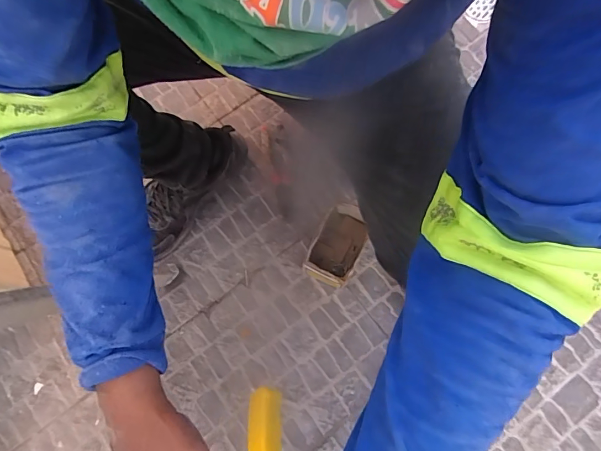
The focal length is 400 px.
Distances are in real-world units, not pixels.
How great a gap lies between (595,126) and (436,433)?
17.2cm

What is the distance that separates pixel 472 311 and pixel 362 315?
1.676 ft

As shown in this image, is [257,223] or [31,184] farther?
[257,223]

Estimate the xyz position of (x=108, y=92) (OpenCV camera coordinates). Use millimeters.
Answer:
(-146, -101, 305)

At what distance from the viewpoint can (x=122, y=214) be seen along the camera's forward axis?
1.016ft

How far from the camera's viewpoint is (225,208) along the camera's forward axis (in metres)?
0.775

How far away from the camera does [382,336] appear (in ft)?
2.323

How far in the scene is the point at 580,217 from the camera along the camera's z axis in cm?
21.1

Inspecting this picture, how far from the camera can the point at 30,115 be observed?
27.9cm

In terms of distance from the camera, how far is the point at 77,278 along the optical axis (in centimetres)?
28.7

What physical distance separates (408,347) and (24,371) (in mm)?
742

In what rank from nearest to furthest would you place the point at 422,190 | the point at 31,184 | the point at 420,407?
1. the point at 420,407
2. the point at 31,184
3. the point at 422,190

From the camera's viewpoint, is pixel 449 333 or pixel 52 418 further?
pixel 52 418

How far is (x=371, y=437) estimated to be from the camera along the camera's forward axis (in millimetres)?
238

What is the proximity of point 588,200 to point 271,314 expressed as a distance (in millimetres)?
595

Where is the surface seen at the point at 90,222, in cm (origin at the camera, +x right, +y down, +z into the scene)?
(-15.3, -0.2, 29.2)

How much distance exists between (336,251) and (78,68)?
21.13 inches

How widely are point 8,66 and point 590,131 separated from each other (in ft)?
1.066

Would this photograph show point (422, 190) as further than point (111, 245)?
Yes

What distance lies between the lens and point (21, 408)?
692 millimetres

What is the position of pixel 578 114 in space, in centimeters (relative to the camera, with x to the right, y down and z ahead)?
(12.6, -5.1, 18.2)

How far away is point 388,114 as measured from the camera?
46.4 centimetres

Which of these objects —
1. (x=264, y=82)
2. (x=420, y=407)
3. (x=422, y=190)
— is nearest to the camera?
(x=420, y=407)
